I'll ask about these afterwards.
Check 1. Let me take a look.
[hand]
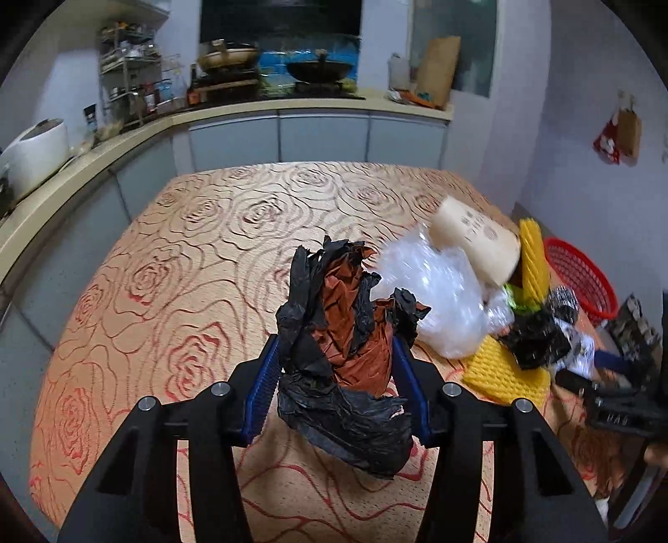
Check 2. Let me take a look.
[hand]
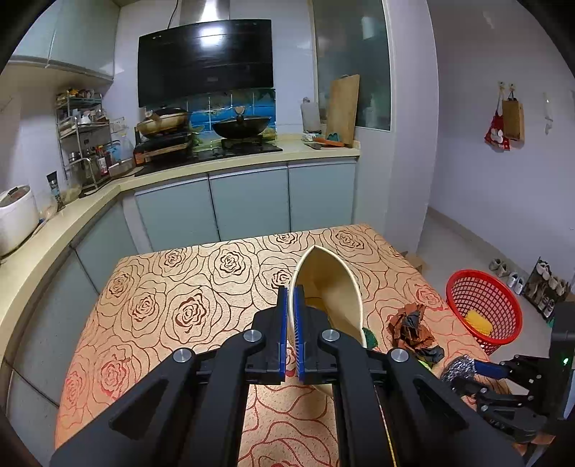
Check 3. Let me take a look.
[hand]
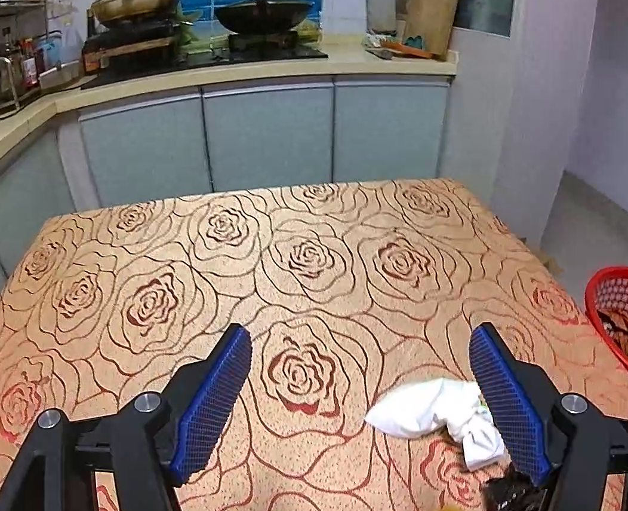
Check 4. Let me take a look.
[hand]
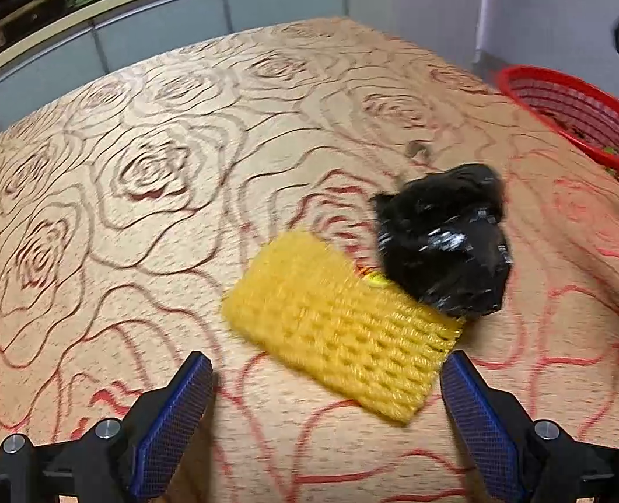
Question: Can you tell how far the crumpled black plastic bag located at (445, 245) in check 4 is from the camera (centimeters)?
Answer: Roughly 9.9 cm from the viewpoint.

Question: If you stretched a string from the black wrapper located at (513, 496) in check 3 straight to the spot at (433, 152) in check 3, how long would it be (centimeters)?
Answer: 113.4 cm or so.

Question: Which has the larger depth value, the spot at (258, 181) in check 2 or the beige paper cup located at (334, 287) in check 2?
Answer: That's the spot at (258, 181) in check 2.

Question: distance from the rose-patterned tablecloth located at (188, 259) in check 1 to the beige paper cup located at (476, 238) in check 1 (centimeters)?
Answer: About 29.8 cm, straight-line.

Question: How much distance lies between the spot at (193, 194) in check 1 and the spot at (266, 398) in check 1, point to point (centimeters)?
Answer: My estimate is 41.9 cm.

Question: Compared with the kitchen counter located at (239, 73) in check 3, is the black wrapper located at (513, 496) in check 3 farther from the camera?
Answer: No.

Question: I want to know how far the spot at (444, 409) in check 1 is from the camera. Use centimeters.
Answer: I'd say 6.7 cm.

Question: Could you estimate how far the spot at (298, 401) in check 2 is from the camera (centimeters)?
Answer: 20.3 cm.

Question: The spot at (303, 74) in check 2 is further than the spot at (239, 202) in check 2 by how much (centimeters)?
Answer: It's 23.0 cm farther away.

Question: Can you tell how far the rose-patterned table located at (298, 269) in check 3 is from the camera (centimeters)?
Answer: 37.4 cm, roughly.

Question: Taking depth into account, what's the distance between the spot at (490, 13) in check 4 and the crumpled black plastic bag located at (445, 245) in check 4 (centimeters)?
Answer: Somewhere around 254.5 cm.

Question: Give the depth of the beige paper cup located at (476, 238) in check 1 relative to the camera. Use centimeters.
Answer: Depth: 19.8 cm.

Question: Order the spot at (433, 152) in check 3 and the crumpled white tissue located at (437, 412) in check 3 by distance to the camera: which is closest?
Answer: The crumpled white tissue located at (437, 412) in check 3, by the look of it.

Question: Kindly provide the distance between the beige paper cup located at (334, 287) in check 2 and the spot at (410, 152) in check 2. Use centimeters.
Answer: About 95.7 cm apart.

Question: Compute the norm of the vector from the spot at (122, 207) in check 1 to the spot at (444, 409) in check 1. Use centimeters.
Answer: Looks like 75.7 cm.

